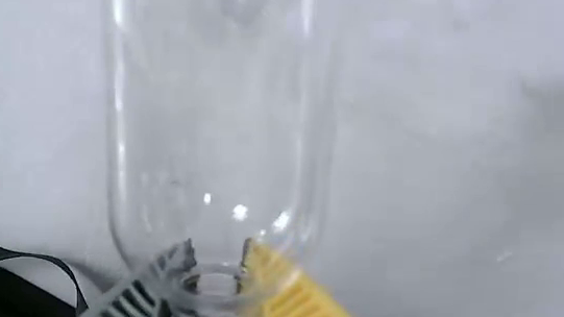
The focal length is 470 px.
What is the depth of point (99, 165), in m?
0.261
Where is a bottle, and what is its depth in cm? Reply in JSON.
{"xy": [223, 25], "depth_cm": 19.9}
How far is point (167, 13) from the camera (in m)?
0.204
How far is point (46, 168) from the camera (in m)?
0.275
